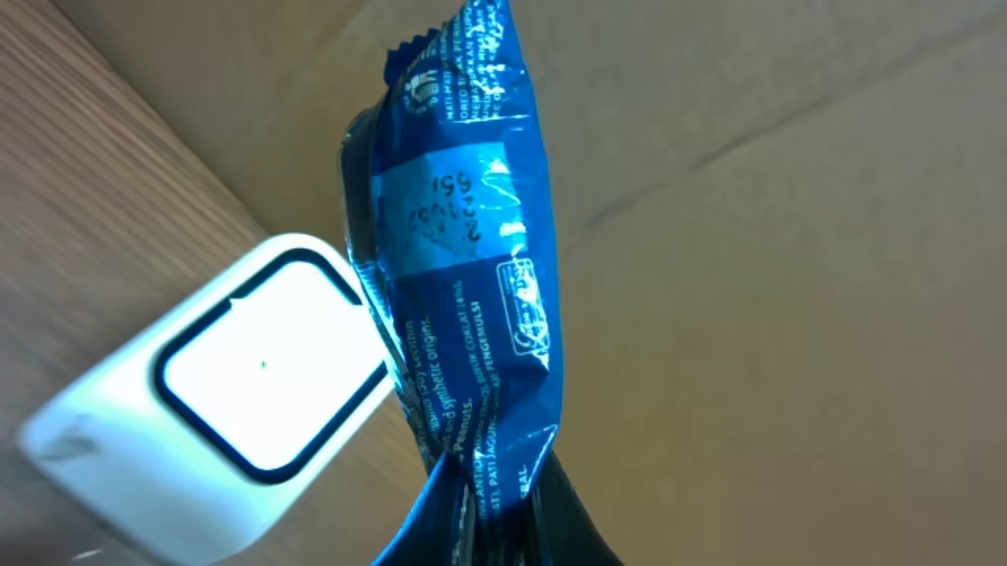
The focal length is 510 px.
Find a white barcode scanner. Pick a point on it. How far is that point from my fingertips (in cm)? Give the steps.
Where the fingertips would meet: pixel (497, 468), depth ≈ 9.5 cm
White barcode scanner: pixel (191, 434), depth ≈ 18.9 cm
Ahead = object depth − fingertip depth = 18.9 − 9.5 = 9.4 cm
Right of the fingertips ≈ -11.5 cm
Down from the fingertips ≈ 2.3 cm
Straight-line distance = √(ahead² + right² + down²) = √(9.4² + (-11.5)² + 2.3²) = 15.0 cm
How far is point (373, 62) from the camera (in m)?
0.24
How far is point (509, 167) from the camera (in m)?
0.08
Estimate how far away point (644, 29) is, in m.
0.20
